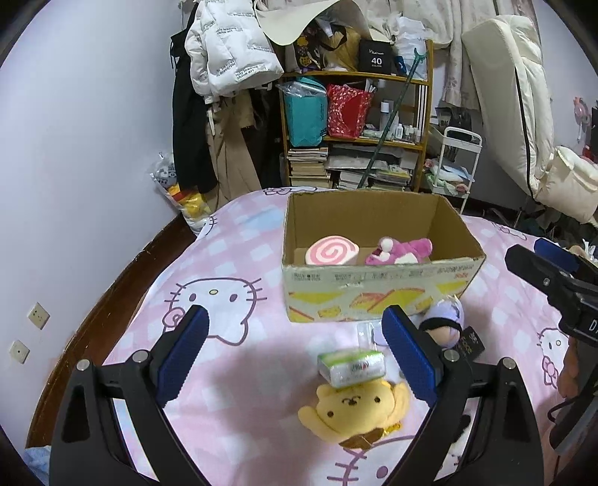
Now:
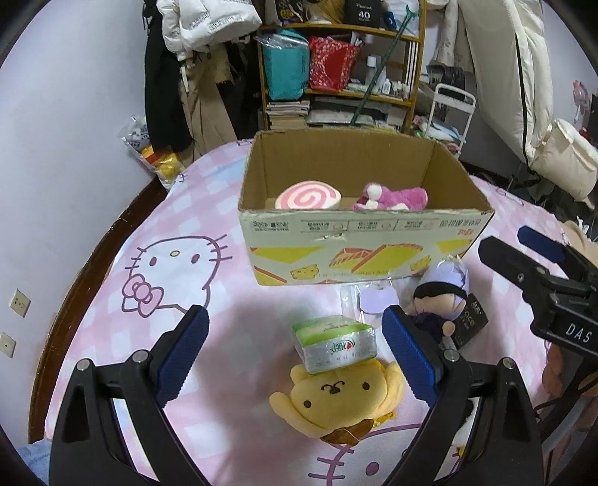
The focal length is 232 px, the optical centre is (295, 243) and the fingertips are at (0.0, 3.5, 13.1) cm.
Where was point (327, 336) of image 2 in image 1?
[348, 359]
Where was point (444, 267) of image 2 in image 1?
[442, 305]
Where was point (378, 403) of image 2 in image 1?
[387, 414]
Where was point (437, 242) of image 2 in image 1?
[437, 285]
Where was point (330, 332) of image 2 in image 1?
[350, 356]
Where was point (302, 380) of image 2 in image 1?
[326, 396]
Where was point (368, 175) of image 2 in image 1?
[382, 229]
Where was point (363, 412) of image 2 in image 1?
[375, 421]
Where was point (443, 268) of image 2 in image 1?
[441, 306]
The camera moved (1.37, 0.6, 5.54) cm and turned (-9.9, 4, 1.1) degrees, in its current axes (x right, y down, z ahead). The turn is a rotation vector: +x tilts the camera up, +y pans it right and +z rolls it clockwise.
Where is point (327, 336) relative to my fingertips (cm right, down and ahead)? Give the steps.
Match in image 1: (348, 359)
Lens distortion: too large to triangulate
Estimated depth: about 14.7 cm
Right of the camera: about 2.1 cm
Down from the camera: about 6.3 cm
Offset = (right, down, depth) - fingertips = (2.1, 6.3, 14.7) - (0.0, 3.5, 13.1) = (2.1, 2.8, 1.6) cm
Between the fingers? no
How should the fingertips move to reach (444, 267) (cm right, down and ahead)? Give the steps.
Match in image 1: (442, 305)
Lens distortion: too large to triangulate
Estimated depth: about 19.1 cm
Right of the camera: about 14.4 cm
Down from the camera: about 2.3 cm
Offset = (right, down, depth) - fingertips = (14.4, 2.3, 19.1) - (0.0, 3.5, 13.1) = (14.4, -1.2, 6.0) cm
Between the fingers? no
